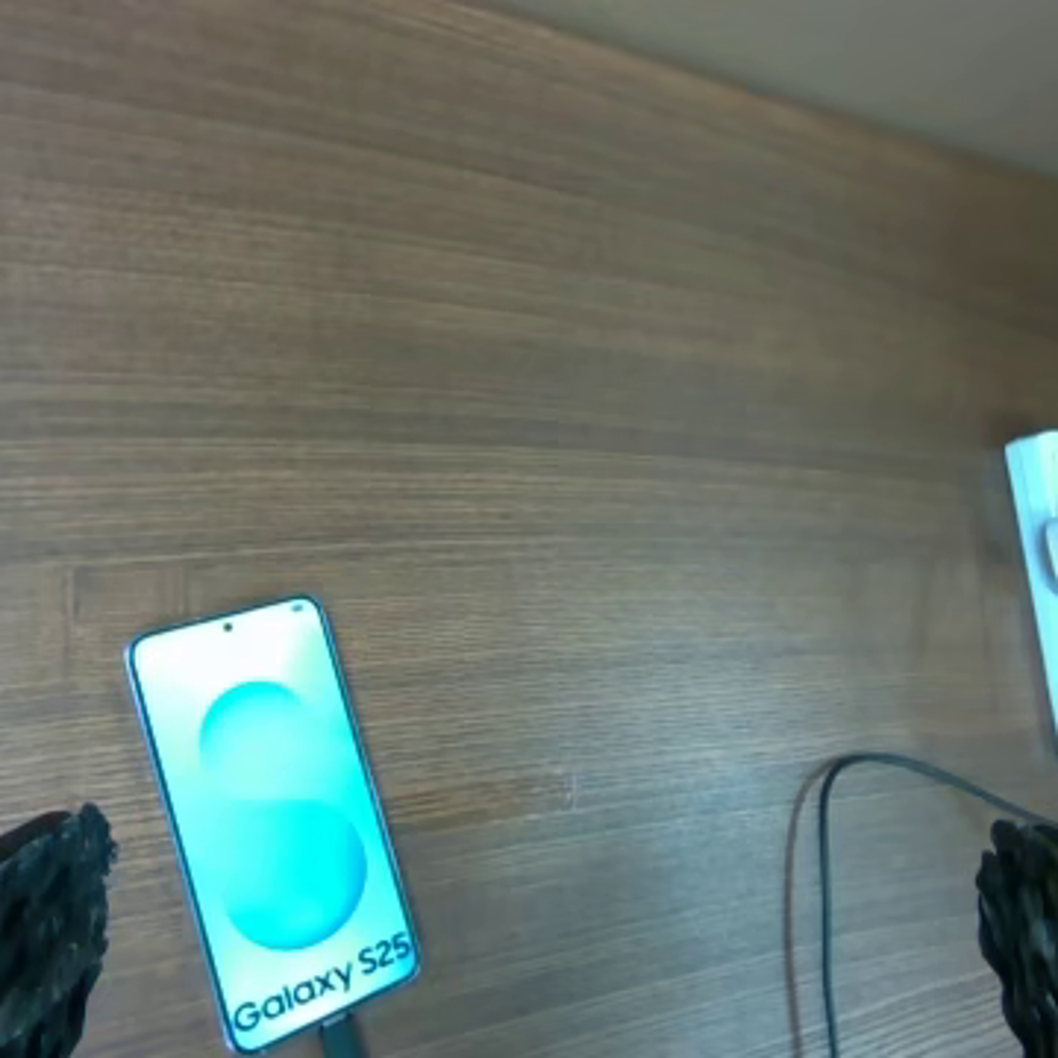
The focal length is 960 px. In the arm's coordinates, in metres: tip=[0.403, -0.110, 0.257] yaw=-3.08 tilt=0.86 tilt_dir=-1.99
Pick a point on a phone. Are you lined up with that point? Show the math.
Phone: at (271, 830)
Going straight down, the gripper lands at: (182, 822)
Offset right in the image ~ 0.030 m
Offset up in the image ~ -0.002 m
Image right, in the arm's axes = (cos(yaw), sin(yaw)) = (cos(-3.08), sin(-3.08)) = (-0.998, -0.062)
Image up, in the arm's axes = (-sin(yaw), cos(yaw)) = (0.062, -0.998)
Move = offset right * image right + offset up * image up = 0.030 * (-0.998, -0.062) + (-0.002) * (0.062, -0.998) = (-0.030, 0.000) m
New position = tip + move = (0.403, -0.110) + (-0.030, 0.000) = (0.373, -0.110) m
Length of the move = sqrt((-0.030)**2 + 0.000**2) = 0.030 m
Lined up (within 0.02 m)? 0.030 >= 0.02, so no
